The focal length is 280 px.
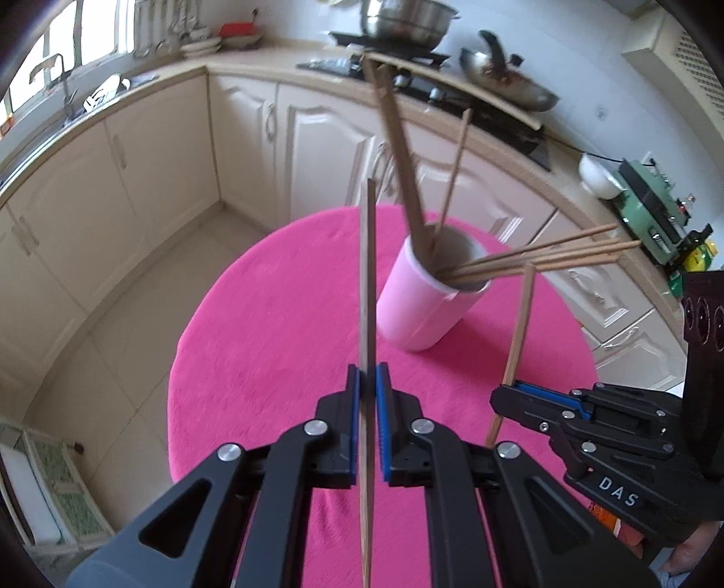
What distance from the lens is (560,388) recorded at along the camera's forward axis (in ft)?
0.976

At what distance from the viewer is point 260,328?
0.266 metres

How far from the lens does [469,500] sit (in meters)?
0.049

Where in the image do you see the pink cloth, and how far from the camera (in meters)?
(281, 353), 0.258 meters

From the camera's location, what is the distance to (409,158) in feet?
0.613

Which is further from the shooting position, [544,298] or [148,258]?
[148,258]

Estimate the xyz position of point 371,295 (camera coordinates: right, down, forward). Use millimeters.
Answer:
(3, -3, 134)

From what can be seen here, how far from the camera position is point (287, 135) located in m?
0.739

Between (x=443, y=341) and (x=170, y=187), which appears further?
(x=170, y=187)

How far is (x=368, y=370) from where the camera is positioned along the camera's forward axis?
4.77 inches

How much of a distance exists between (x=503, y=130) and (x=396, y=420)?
775 mm

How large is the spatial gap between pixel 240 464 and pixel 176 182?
4.109ft

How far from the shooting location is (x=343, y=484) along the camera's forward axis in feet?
0.218

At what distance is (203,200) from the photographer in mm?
1113

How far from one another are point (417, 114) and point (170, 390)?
2.146 feet

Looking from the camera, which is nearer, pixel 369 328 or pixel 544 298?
pixel 369 328

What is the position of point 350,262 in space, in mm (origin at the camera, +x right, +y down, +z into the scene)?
(-18, -49, 333)
